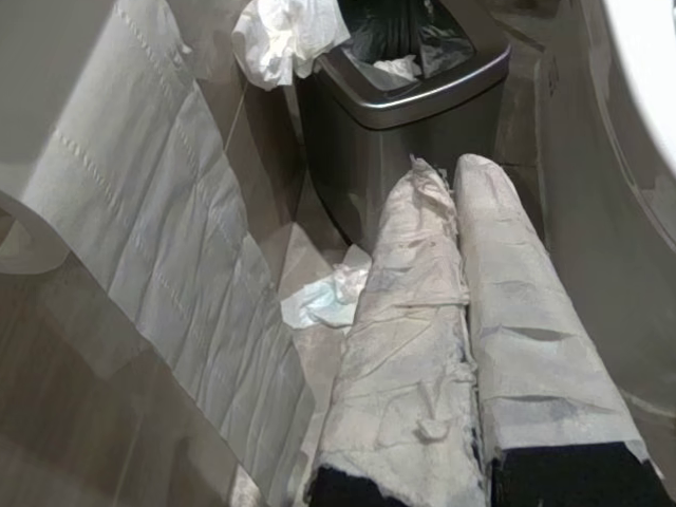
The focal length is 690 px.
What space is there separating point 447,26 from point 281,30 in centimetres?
18.9

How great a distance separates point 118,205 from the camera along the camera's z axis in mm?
252

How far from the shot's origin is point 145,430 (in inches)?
20.67

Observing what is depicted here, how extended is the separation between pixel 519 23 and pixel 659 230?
793 millimetres

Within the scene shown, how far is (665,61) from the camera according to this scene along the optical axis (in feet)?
1.543

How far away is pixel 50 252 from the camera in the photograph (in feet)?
0.754

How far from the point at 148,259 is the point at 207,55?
0.336 metres

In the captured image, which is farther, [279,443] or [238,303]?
[279,443]

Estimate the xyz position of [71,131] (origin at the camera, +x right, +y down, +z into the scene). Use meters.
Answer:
(-0.085, -0.040, 0.226)

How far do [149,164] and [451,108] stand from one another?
445 millimetres

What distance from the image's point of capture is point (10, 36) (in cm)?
22.1

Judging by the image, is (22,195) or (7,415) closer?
(22,195)

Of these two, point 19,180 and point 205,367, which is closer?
point 19,180

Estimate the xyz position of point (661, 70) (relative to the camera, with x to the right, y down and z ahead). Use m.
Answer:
(0.229, -0.130, 0.467)

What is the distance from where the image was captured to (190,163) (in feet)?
1.002

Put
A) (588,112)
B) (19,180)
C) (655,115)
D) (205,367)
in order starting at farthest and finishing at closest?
(588,112), (655,115), (205,367), (19,180)

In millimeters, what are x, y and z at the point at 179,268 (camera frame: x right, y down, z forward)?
(-69, 6, 308)

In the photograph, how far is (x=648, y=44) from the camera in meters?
0.481

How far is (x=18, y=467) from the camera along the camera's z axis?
38.0 centimetres

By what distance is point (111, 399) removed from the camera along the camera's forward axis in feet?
1.538

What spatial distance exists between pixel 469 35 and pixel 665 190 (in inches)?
12.74

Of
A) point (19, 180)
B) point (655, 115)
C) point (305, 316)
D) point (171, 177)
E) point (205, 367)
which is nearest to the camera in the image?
point (19, 180)

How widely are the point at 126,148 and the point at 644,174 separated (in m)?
0.346
